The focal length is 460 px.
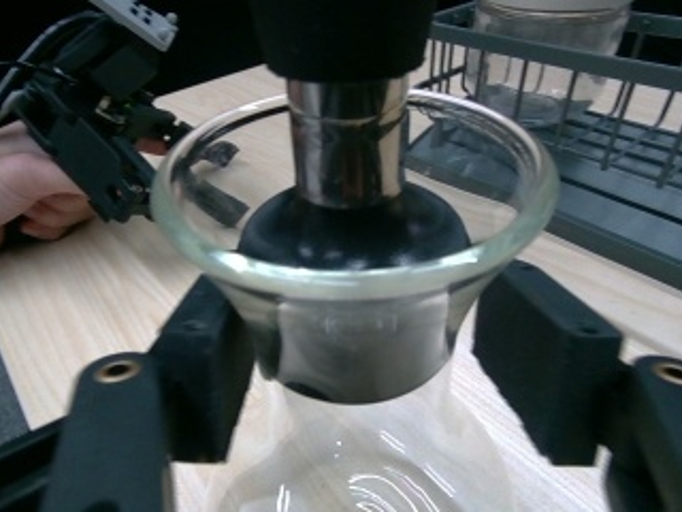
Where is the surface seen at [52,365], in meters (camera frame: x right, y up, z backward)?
(-0.139, -0.053, -0.217)

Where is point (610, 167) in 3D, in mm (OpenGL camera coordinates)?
(166, 55, -289)

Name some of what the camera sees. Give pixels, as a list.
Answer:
- glass carafe [356,321]
- black stopper [352,220]

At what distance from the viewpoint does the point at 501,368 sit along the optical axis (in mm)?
91

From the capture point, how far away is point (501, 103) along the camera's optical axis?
11.51 inches

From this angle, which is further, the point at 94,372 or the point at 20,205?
the point at 20,205

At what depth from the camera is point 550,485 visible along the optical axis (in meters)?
0.17

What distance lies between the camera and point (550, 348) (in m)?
0.07

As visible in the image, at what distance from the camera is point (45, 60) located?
9.52 inches

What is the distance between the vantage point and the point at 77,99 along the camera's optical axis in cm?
24.2

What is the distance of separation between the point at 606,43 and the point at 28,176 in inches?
12.54

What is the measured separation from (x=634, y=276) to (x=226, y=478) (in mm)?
227

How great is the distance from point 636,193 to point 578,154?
43 millimetres

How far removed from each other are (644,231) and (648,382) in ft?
0.75

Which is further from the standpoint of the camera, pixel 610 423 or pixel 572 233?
pixel 572 233

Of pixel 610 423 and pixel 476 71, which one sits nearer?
pixel 610 423

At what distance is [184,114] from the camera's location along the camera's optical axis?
17.82 inches

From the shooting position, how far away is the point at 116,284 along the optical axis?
0.26 metres
